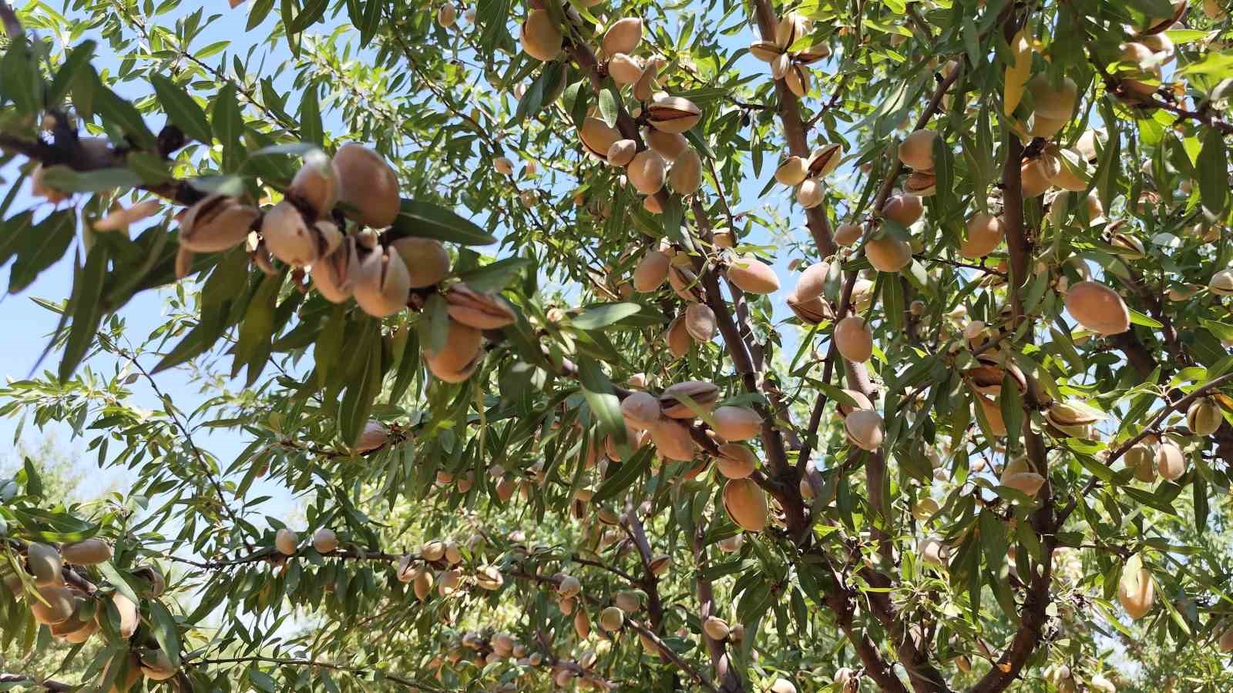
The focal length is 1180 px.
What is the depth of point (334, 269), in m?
0.481
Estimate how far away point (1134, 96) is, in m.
0.735
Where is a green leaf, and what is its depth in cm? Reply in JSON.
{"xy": [85, 309], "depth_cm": 48.4}
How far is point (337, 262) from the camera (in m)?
0.483
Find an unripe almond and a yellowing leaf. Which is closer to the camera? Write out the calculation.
Unripe almond: pixel (367, 185), depth ≈ 51.8 cm
Yellowing leaf: pixel (1017, 71), depth ≈ 69.4 cm
Compare the depths: 51.8 < 69.4
Closer to the camera: unripe almond
